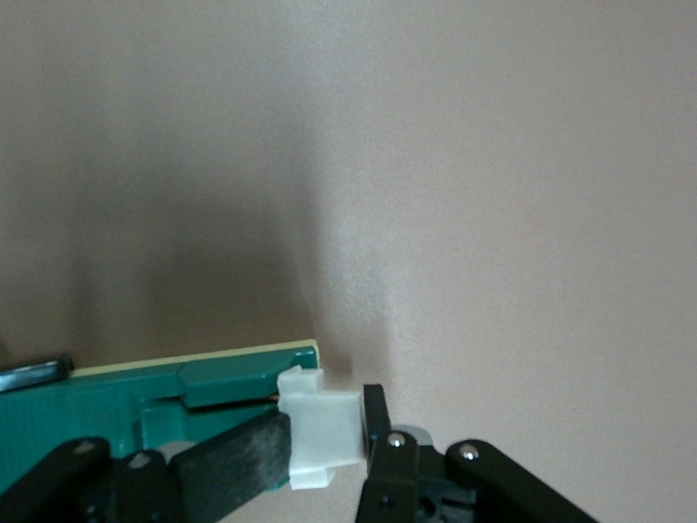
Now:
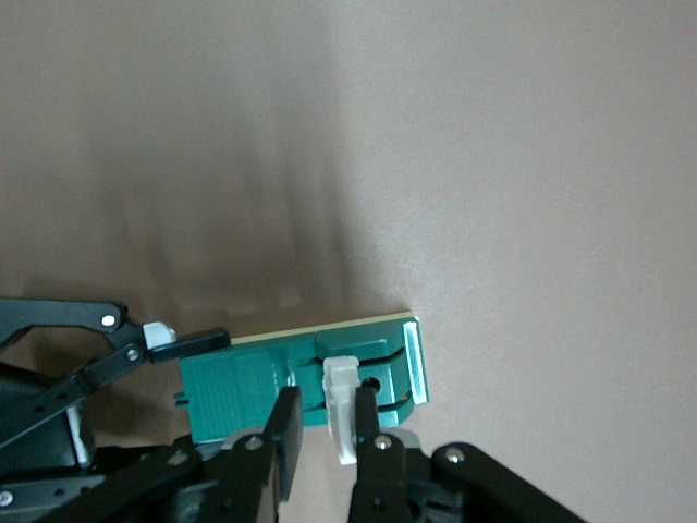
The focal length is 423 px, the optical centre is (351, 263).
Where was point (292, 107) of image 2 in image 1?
[178, 83]
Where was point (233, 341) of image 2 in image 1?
[76, 372]
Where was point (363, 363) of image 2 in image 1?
[233, 405]
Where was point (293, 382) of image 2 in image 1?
[144, 429]
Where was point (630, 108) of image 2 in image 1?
[564, 120]
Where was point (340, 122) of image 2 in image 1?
[236, 107]
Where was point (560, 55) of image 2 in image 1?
[492, 55]
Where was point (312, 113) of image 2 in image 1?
[202, 93]
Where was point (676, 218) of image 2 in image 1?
[611, 244]
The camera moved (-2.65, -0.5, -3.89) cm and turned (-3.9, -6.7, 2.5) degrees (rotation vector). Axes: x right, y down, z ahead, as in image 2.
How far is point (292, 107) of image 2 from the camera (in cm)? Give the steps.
Same point in image 1: (178, 83)
Lens distortion: small
Corrected for the turn = (178, 83) rotated by (3.9, 6.7, -2.5) degrees = (221, 63)
Shift in x = 221 - 292 = -71 px
Pixels from centre = 221 - 351 = -130 px
Depth = (focal length * move right - pixels from centre * move ahead) / shift = (423 * (-2.65) - (-130) * (-3.89)) / (-71) = (-1120.95 - 505.7) / (-71) = -1626.65 / (-71) = 22.9 cm
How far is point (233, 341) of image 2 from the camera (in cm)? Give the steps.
Same point in image 1: (76, 372)
Lens distortion: small
Corrected for the turn = (76, 372) rotated by (3.9, 6.7, -2.5) degrees = (149, 346)
Shift in x = 149 - 233 = -84 px
Pixels from centre = 149 - 351 = -202 px
Depth = (focal length * move right - pixels from centre * move ahead) / shift = (423 * (-2.65) - (-202) * (-3.89)) / (-84) = (-1120.95 - 785.78) / (-84) = -1906.73 / (-84) = 22.7 cm
